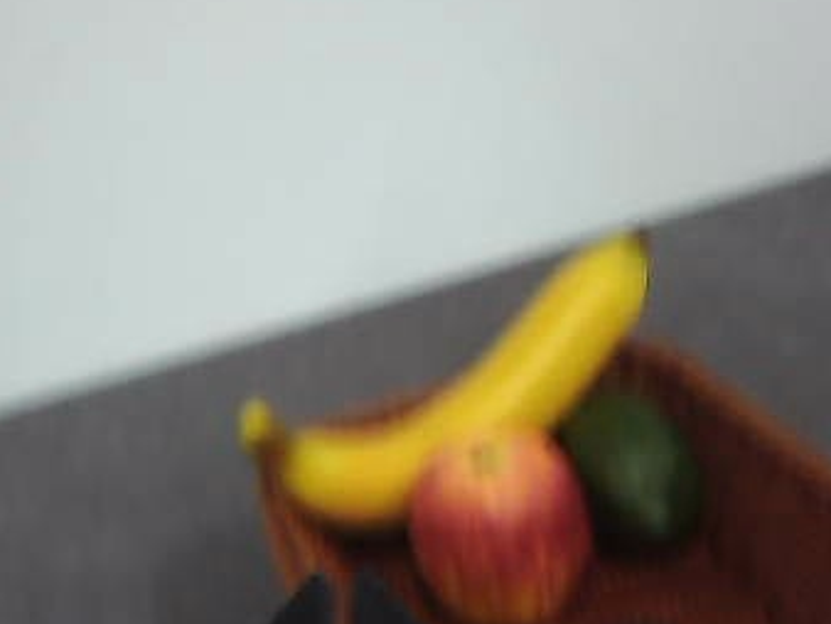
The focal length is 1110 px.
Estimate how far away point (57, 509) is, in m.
0.61
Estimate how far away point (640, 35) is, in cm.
75.6
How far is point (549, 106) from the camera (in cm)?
76.0
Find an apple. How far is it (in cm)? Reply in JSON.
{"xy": [502, 526], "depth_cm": 39.0}
